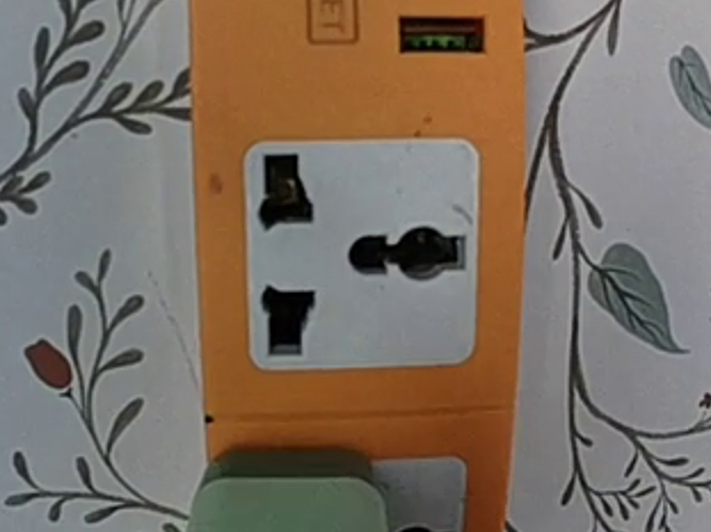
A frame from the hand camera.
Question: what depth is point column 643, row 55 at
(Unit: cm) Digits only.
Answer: 14.9

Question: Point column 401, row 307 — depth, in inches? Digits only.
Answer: 4.6

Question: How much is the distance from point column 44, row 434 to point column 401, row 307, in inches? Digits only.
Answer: 3.0

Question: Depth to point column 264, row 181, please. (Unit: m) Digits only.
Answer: 0.110

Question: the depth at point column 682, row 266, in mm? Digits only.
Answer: 160

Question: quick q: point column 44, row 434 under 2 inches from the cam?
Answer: Nope

